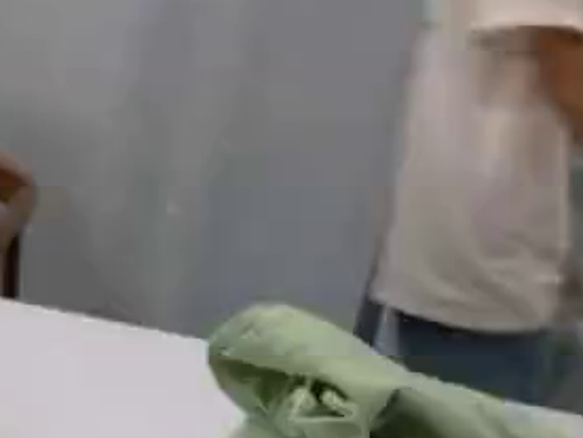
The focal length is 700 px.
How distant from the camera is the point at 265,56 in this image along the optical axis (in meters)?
1.889

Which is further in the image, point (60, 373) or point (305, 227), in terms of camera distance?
point (305, 227)

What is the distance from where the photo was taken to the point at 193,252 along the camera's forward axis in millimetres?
1945

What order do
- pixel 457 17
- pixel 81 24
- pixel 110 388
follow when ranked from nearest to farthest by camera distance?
pixel 110 388
pixel 457 17
pixel 81 24

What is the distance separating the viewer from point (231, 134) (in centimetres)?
190.9

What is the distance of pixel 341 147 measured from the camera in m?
1.928

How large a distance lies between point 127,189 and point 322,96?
0.581 m

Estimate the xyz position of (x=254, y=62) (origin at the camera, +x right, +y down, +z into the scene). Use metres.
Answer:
(-0.097, -0.409, 1.889)

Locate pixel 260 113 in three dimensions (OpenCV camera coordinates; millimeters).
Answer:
(-81, -279, 1906)

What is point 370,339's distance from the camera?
2.002 meters

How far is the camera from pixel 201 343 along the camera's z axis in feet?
2.122

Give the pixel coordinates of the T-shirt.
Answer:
[345,400]

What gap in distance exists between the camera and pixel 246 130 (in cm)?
191.0

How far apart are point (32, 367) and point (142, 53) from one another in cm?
146.1

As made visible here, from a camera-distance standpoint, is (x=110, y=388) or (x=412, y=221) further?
(x=412, y=221)

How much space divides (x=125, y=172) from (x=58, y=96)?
25.9 cm

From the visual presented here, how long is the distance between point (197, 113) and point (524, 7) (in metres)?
1.232

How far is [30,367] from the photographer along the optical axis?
0.525m
